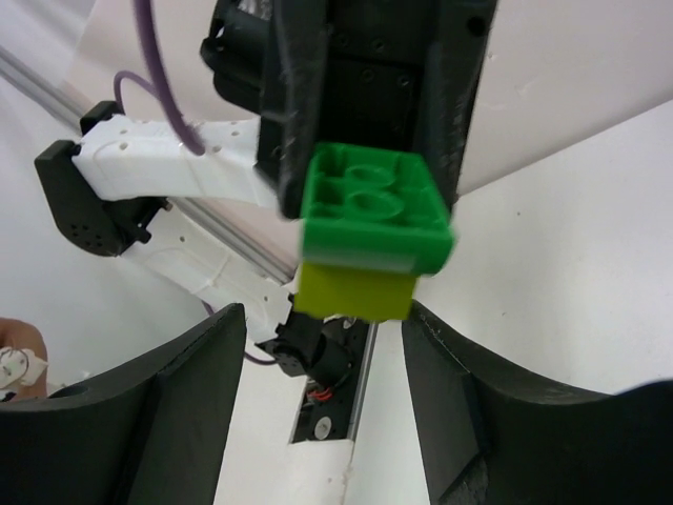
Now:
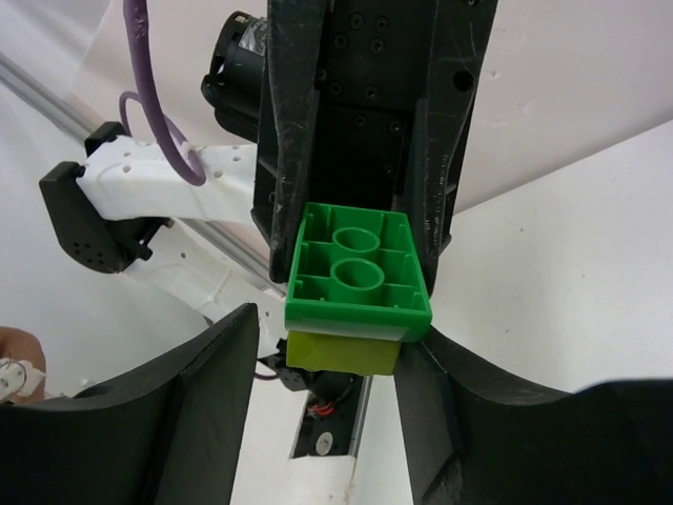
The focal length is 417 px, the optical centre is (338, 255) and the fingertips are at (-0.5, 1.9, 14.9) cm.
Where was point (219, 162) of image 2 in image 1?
[217, 137]
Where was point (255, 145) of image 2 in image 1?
[254, 118]
